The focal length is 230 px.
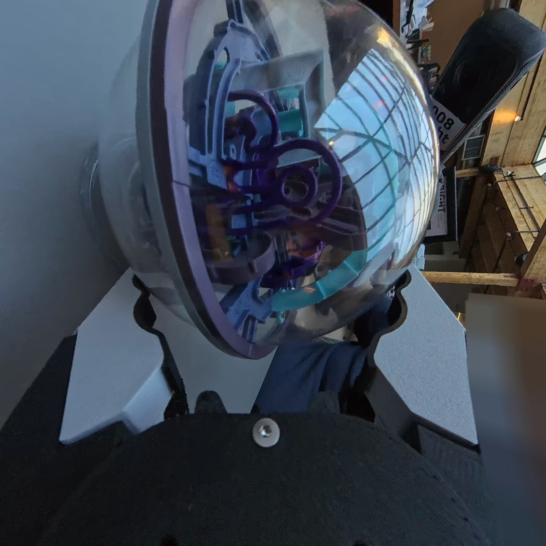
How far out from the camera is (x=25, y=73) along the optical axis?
0.106 meters

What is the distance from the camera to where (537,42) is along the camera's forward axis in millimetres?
131

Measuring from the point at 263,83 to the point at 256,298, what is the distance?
0.073 metres

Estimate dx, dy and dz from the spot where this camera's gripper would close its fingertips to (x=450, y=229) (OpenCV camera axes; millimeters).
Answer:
(592, -132, 612)

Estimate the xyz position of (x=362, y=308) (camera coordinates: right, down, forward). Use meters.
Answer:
(0.041, 0.016, 0.105)

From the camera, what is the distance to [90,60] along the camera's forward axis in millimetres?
127

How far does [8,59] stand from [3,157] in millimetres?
43

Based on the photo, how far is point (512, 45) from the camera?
0.134m

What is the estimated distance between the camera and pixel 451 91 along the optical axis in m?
0.171

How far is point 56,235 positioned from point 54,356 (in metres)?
0.079

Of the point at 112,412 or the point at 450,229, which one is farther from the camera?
the point at 450,229

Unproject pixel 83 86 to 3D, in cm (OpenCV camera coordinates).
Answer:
(-10.4, -10.2, 12.5)

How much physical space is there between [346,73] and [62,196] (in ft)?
0.474

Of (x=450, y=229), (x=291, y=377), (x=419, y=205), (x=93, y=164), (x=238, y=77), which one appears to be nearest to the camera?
(x=238, y=77)

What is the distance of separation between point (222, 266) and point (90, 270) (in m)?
0.105

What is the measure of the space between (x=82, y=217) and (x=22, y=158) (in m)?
0.032

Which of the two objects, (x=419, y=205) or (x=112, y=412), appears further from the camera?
(x=419, y=205)

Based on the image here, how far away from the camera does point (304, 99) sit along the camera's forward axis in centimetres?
7.7

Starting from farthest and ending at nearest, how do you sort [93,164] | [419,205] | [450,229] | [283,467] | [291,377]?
[450,229], [291,377], [93,164], [419,205], [283,467]

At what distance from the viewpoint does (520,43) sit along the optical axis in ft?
0.435

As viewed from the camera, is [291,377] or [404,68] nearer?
[404,68]

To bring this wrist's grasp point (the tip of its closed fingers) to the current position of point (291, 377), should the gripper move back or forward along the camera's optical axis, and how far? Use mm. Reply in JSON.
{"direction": "forward", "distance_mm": 196}

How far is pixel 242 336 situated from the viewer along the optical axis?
0.088 metres

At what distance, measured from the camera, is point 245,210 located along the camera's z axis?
77 mm

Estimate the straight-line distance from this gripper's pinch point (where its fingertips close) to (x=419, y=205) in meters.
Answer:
0.086

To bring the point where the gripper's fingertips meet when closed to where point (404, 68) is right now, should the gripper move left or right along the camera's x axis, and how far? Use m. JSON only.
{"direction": "right", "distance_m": 0.050}

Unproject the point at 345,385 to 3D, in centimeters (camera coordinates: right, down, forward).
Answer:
(11.1, 17.3, 35.1)
